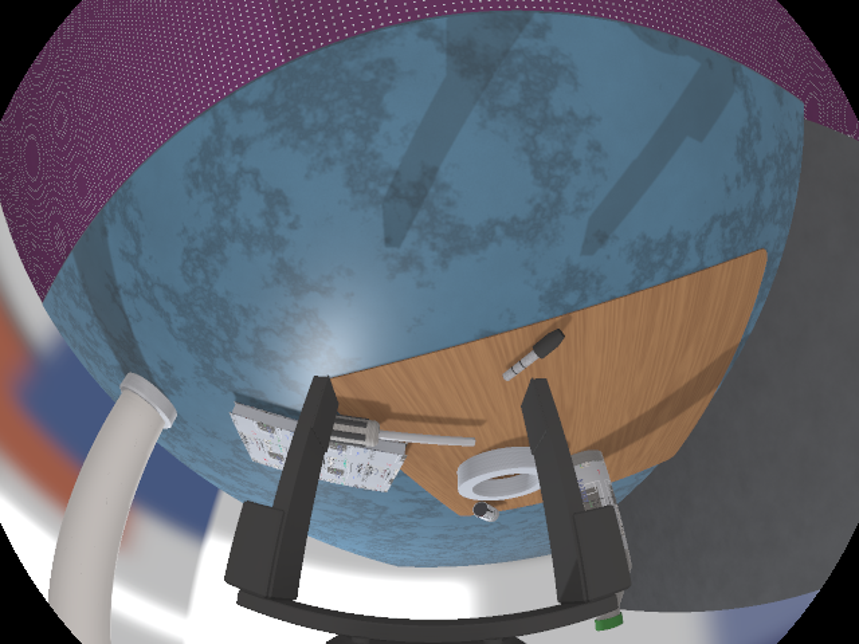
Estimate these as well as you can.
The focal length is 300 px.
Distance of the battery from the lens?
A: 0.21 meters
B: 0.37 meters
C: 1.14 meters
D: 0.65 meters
B
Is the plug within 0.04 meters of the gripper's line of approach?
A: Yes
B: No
B
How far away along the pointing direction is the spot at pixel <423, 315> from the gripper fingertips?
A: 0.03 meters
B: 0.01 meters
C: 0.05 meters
C
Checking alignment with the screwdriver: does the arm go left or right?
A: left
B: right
A
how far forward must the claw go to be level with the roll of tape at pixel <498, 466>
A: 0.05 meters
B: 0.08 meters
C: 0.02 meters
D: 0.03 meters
D
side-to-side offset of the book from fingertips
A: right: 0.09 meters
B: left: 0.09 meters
B
